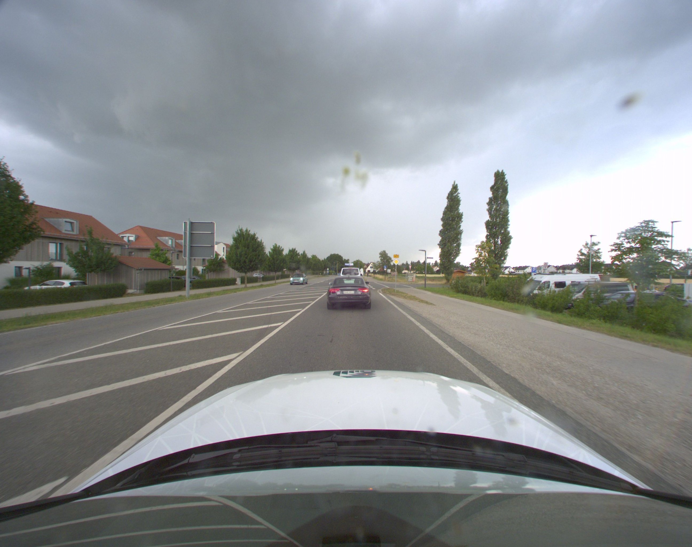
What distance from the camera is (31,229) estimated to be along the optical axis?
1050 centimetres

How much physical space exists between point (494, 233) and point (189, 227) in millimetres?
38626

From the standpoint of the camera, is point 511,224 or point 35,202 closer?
point 35,202

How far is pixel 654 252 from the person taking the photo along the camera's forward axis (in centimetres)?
1108

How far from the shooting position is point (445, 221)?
133ft

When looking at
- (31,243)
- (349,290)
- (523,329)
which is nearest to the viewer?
(523,329)

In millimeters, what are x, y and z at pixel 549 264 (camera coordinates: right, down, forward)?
(23890, -870, 31082)

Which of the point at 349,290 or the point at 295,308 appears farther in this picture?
the point at 295,308

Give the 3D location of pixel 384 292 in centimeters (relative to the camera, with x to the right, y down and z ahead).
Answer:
(256, 148, 1943)

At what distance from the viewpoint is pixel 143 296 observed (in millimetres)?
21978

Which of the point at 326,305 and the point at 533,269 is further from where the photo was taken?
the point at 533,269

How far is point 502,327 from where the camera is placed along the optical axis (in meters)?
7.90

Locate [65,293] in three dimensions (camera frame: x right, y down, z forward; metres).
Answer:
(-19.39, 1.41, 17.57)

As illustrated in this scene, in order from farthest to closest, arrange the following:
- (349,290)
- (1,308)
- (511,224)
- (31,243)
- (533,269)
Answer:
(511,224) > (533,269) > (1,308) > (31,243) > (349,290)

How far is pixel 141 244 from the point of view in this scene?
4526 cm

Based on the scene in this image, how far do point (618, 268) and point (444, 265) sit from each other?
2785cm

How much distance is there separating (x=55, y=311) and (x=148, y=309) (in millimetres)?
7459

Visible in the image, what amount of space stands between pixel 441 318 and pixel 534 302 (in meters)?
11.9

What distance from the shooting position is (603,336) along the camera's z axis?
705cm

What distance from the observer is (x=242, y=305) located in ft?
40.4

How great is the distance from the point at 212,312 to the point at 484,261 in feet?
75.9

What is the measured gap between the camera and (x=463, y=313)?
34.2 ft

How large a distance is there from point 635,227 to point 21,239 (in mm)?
25361
